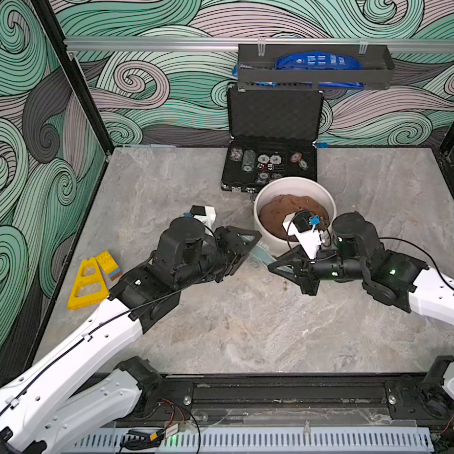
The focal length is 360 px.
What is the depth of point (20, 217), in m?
0.826
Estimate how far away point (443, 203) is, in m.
1.086
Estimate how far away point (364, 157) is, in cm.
121.2
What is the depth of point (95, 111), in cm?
113.9
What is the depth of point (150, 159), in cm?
120.6
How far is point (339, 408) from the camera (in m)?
0.741
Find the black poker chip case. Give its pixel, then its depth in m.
(284, 124), 1.152 m
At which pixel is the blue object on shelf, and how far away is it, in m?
(288, 62), 0.947 m
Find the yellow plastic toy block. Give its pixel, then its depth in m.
(92, 271), 0.932 m
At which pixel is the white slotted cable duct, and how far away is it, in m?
(258, 439), 0.710 m
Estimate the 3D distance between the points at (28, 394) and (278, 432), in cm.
49.8
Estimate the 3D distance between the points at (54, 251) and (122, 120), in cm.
46.0
